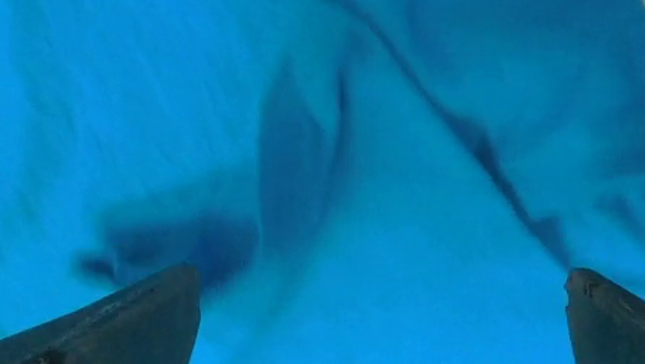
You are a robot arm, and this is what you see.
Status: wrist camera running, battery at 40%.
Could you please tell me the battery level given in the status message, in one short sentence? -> The battery is at 40%.
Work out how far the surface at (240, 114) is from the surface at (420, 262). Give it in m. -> 0.062
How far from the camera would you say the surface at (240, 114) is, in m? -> 0.162
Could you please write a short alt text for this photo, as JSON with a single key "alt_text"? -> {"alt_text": "Close view of rumpled blue fabric, with two dark gripper fingertips at the lower corners."}
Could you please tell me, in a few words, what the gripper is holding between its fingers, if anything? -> Nothing visible between the fingers
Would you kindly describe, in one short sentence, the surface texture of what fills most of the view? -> It is softly wrinkled, with shadowed folds and creases.
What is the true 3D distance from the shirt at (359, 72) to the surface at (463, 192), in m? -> 0.041
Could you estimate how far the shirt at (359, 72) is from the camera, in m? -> 0.152
